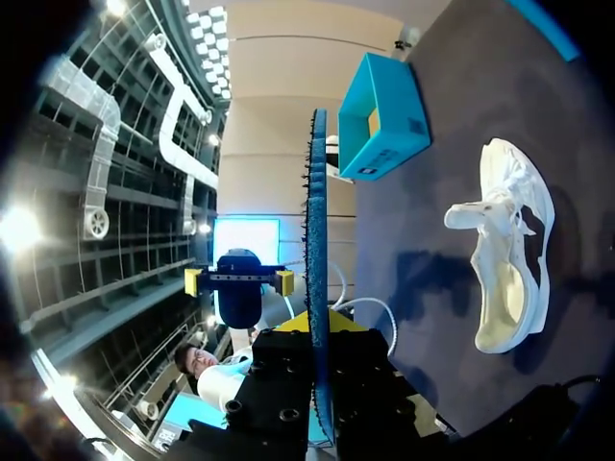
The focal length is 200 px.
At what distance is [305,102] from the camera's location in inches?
78.78

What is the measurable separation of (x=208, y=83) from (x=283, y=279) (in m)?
6.576

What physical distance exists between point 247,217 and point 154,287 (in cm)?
484.3

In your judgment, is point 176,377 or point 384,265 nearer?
point 384,265

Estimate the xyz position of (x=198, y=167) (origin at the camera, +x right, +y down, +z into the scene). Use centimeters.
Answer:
(-354.7, -198.4, 482.5)

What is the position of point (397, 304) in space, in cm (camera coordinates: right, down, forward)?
(23.4, 21.2, 56.9)

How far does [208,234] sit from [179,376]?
4.541 metres

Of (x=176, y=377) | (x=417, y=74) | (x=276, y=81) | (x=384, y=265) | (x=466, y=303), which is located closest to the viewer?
(x=466, y=303)

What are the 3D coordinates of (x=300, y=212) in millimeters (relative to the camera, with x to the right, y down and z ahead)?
(-214, -239, 2043)

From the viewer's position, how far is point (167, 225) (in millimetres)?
4718

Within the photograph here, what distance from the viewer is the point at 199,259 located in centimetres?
585.1

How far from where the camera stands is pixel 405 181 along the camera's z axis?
0.530 m

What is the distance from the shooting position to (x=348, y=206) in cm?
213.3

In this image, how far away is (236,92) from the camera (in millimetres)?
1800

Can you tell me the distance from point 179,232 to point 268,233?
4.929 meters

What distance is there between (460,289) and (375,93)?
467 millimetres

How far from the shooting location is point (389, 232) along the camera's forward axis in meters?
0.638

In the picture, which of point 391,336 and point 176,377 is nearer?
point 391,336

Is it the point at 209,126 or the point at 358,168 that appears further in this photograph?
the point at 209,126

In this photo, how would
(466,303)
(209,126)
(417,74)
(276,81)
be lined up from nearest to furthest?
(466,303) → (417,74) → (276,81) → (209,126)

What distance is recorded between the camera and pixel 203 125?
488.3 centimetres

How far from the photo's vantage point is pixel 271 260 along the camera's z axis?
1.837 m

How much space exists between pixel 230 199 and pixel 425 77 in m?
1.984
